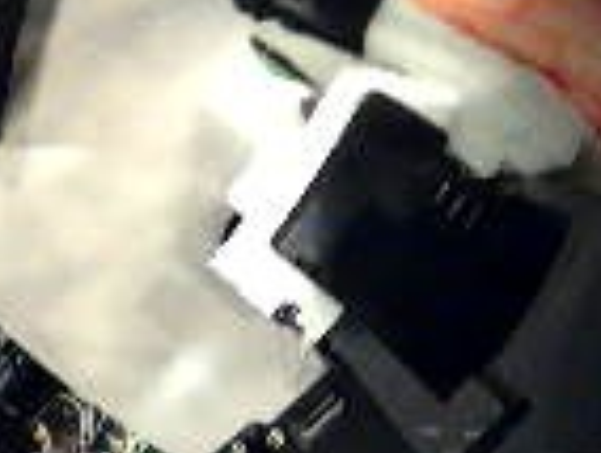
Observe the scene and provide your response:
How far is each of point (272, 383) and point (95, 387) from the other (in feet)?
0.43

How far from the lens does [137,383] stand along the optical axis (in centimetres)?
17.0

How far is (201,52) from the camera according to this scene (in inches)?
5.34

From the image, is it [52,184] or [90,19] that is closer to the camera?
[90,19]

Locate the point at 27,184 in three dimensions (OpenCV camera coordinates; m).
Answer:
(-0.178, -0.030, 0.158)

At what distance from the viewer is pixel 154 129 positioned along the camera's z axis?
144 mm

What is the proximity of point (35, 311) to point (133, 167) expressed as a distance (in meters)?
0.15

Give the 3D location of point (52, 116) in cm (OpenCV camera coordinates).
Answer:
(-14.6, -7.1, 14.8)

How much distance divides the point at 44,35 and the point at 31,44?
0.045ft

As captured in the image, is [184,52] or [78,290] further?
[78,290]

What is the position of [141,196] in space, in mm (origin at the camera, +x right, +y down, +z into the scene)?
(-80, -16, 151)

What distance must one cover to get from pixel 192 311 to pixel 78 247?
3.31 inches

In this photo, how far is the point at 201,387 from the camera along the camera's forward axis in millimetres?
164

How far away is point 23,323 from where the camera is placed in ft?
0.59

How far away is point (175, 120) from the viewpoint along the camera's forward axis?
143 mm

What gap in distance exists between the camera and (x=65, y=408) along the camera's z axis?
1.862 ft

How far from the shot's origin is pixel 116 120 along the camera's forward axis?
0.477 feet

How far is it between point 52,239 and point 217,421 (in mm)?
157

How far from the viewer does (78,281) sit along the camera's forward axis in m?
0.16

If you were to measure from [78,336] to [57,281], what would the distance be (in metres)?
0.04
